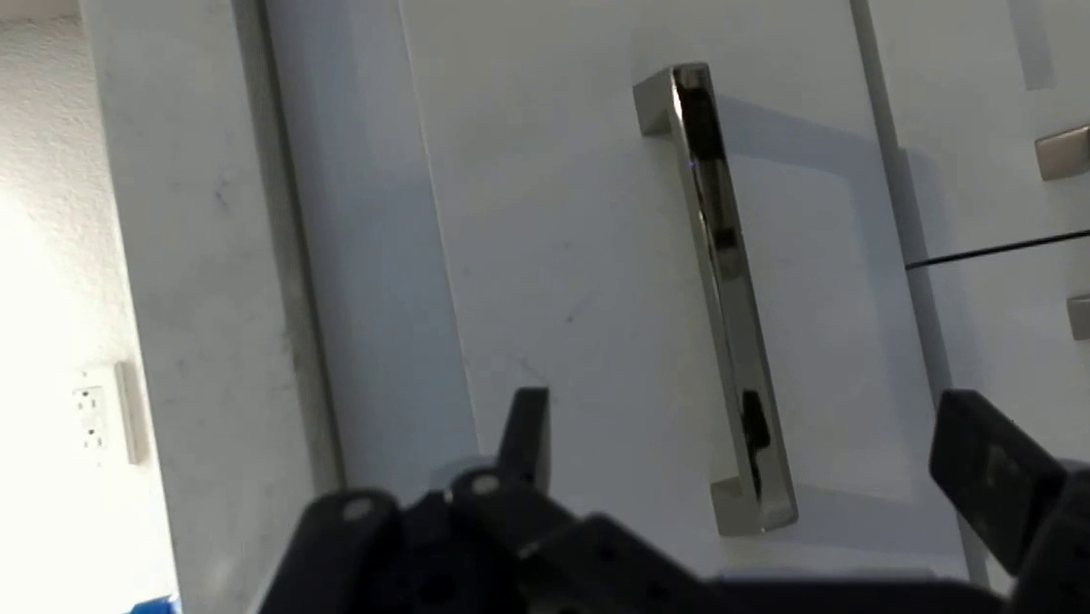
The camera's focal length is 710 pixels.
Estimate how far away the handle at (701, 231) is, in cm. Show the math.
True size ≈ 13.9 cm
Endpoints: (669, 67), (760, 531)
Size in the image = √((760 - 669)² + (531 - 67)²) = 473 px
Depth = focal length × true size / size in the image = 710 × 13.9 / 473 = 20.9 cm
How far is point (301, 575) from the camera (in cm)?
9.3
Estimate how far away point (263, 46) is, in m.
0.22
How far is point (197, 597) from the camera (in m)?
0.18
